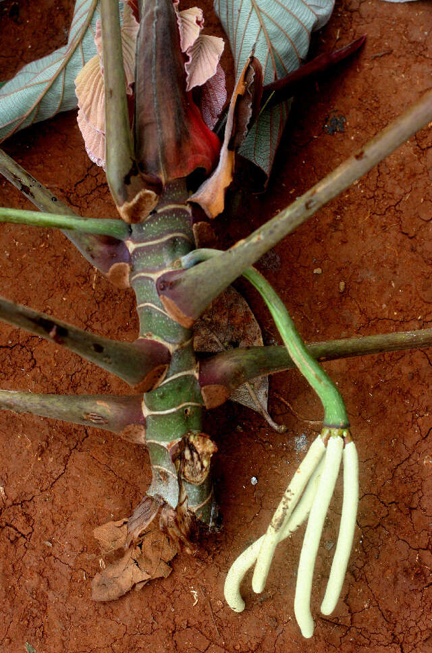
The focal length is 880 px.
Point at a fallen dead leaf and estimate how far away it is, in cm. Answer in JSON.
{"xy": [231, 334], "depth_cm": 68.5}
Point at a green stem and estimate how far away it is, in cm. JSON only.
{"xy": [291, 343], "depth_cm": 54.4}
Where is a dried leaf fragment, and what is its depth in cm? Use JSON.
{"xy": [231, 137], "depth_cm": 60.1}
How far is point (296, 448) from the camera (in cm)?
67.2
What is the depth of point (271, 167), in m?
0.69
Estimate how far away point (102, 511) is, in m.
0.68
